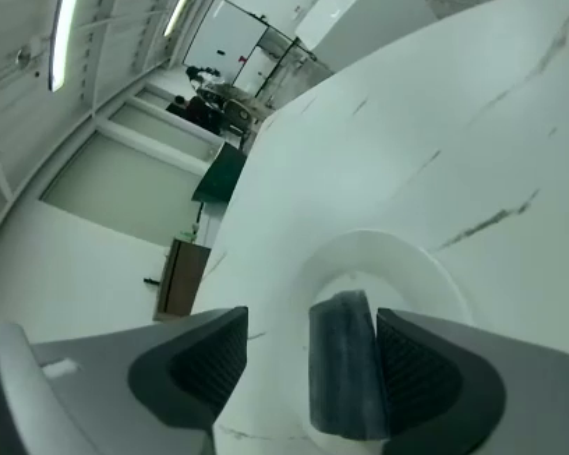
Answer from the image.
From the look of it, the white plate near (426, 260) is 0.11 meters from the camera.
From the look of it, point (275, 42) is 2.74 meters from the camera.
From the look of it, point (453, 148) is 0.11 meters from the camera.
From the look of it, point (239, 247) is 0.38 meters from the camera.
From the look of it, point (165, 179) is 3.36 meters from the camera.
From the look of it, point (131, 286) is 2.23 meters from the camera.
